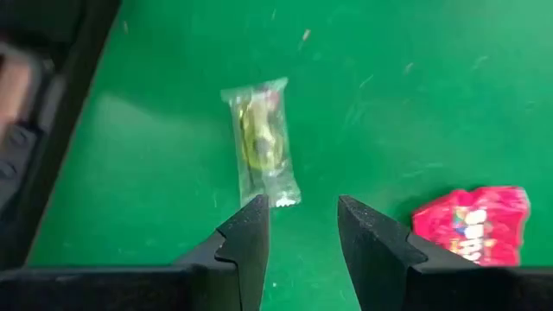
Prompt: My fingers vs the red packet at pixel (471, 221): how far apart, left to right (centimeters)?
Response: 10.8 centimeters to the right

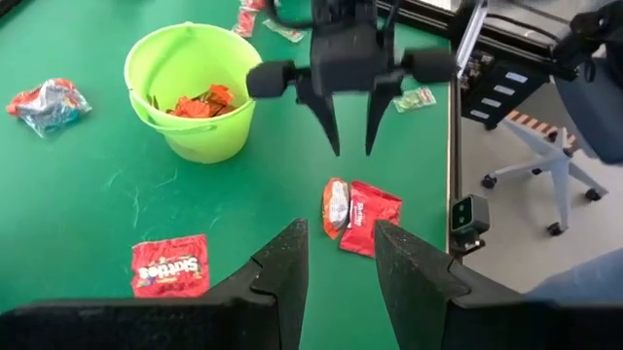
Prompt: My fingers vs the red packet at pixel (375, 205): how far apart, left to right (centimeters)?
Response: 7.0 centimeters to the right

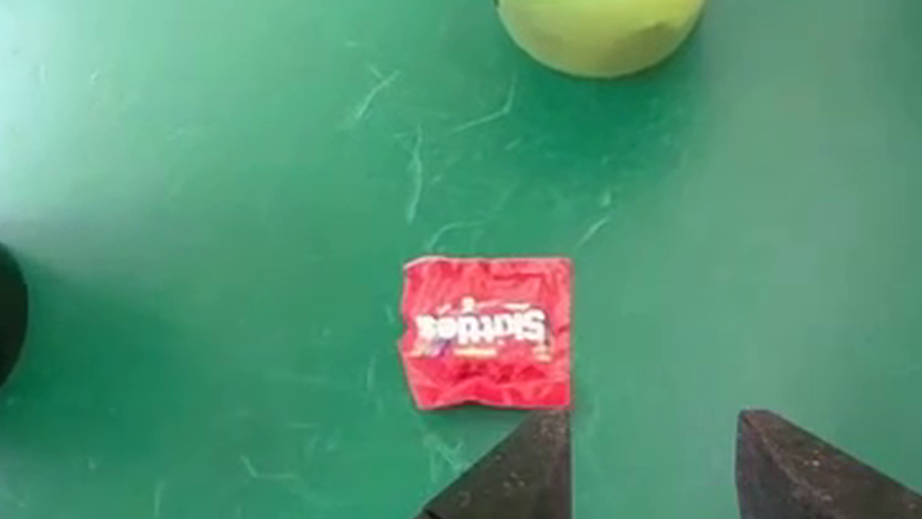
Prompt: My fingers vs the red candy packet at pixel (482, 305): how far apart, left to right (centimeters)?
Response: 5.8 centimeters to the left

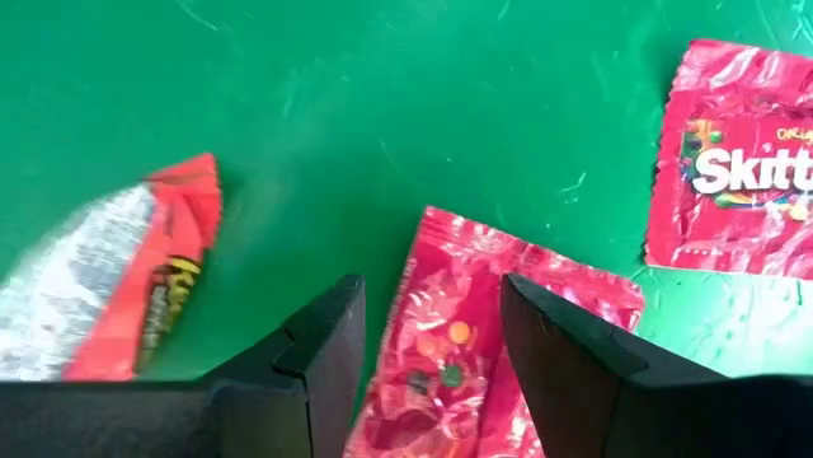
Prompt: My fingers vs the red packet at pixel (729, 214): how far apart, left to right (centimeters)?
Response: 9.9 centimeters to the right

